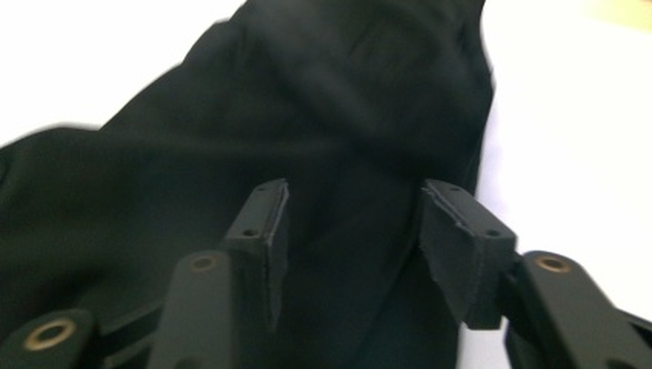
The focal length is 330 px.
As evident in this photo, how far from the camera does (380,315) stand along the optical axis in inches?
4.85

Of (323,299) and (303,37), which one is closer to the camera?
(323,299)

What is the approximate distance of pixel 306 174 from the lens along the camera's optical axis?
0.554ft

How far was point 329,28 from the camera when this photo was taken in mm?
224

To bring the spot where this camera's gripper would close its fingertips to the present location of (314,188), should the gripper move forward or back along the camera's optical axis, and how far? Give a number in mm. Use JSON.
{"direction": "forward", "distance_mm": 53}

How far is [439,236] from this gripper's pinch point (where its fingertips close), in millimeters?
33

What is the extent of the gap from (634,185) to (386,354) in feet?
0.511

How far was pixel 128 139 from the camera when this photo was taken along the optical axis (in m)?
0.180

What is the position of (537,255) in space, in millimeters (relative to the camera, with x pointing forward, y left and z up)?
(68, -44, -15)

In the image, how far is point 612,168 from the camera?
171mm

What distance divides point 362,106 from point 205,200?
97 millimetres

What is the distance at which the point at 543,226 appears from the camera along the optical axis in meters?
0.155

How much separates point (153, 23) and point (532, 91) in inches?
10.08

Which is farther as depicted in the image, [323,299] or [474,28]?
[474,28]

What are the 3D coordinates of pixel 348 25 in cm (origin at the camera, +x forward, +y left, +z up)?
(22.7, -1.6, 10.9)

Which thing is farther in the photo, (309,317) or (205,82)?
(205,82)

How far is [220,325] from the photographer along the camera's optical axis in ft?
0.177

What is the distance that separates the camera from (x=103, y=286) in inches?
5.64

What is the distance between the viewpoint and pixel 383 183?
0.166 metres

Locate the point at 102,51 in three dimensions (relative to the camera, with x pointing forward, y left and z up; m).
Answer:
(0.221, 0.149, 0.090)

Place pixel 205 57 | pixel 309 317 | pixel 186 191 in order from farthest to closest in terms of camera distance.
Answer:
pixel 205 57 > pixel 186 191 > pixel 309 317

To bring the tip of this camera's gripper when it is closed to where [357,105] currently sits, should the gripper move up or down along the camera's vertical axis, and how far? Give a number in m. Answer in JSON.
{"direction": "up", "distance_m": 0.053}

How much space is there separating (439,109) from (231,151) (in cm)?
11.6

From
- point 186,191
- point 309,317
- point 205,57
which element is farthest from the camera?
point 205,57

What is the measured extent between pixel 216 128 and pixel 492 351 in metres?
0.167

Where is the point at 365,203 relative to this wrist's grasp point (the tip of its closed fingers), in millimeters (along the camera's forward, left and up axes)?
(49, -11, -1)

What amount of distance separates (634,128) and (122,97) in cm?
29.5
